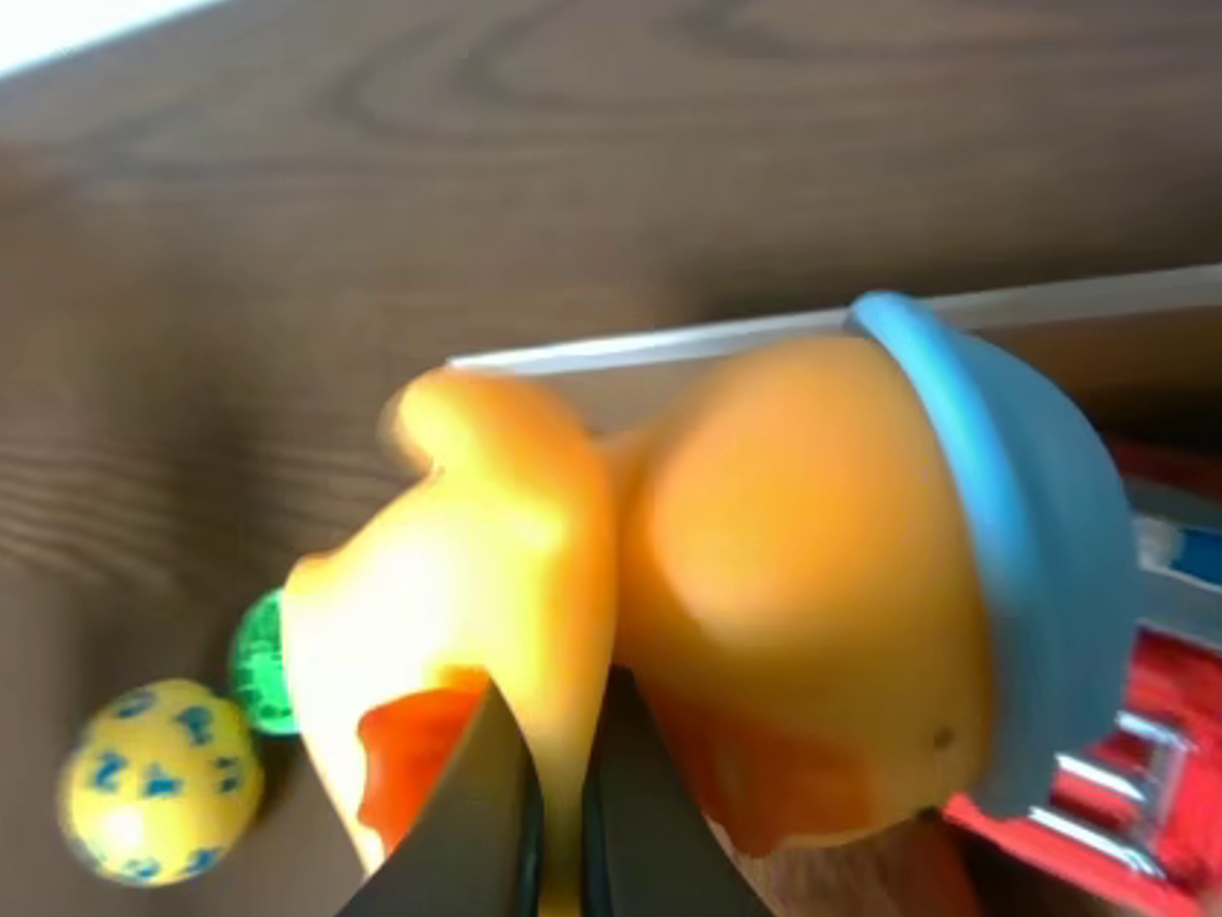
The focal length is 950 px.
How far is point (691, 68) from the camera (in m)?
0.358
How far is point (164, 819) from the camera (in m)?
0.300
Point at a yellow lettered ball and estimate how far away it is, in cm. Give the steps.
Location: (164, 775)
Opposite edges: (82, 740), (241, 831)
Span in the image = √((241 − 82)² + (831 − 740)²) = 183 px
Real span ≈ 6.2 cm
Depth = focal length × real span / span in the image = 950 × 6.2 / 183 = 32.2 cm
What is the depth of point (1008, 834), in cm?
18.2
